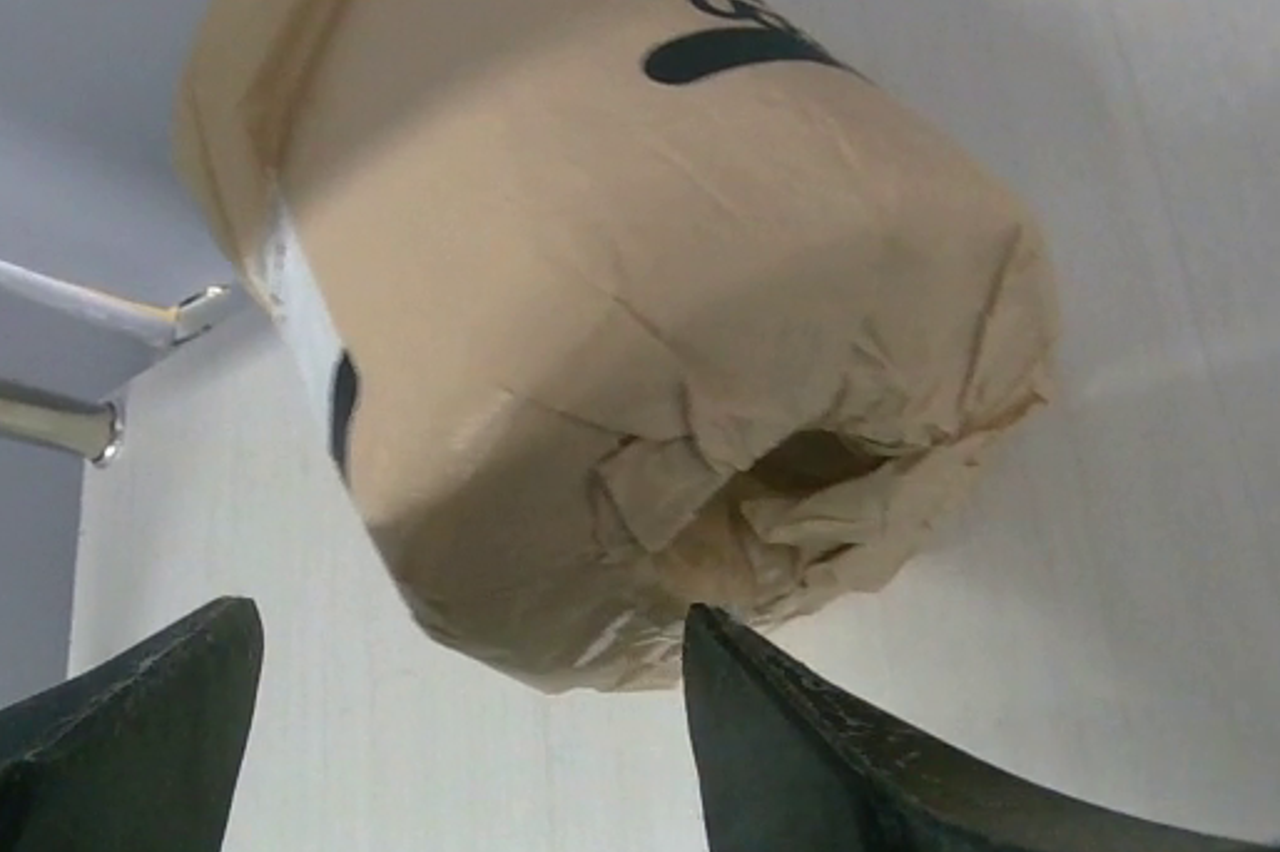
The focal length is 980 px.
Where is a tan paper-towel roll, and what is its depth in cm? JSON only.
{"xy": [636, 327], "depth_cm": 11.2}
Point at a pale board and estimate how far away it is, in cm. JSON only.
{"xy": [1109, 526], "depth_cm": 16.3}
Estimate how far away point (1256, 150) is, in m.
0.159
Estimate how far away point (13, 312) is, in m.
0.525
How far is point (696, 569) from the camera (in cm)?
14.8
